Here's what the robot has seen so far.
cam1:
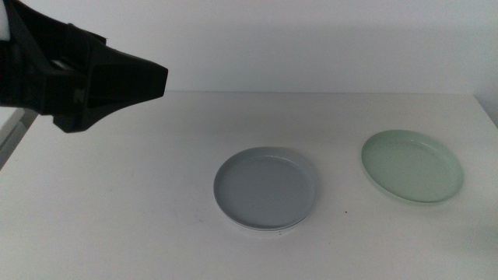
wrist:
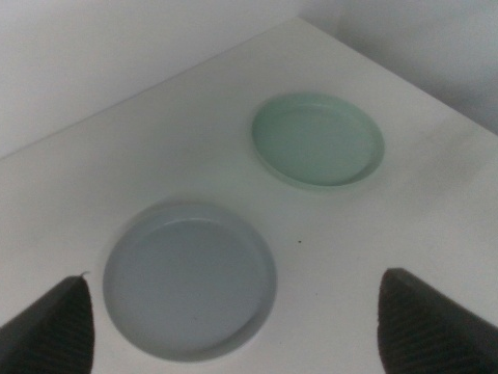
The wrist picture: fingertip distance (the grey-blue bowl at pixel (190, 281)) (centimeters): 42.5
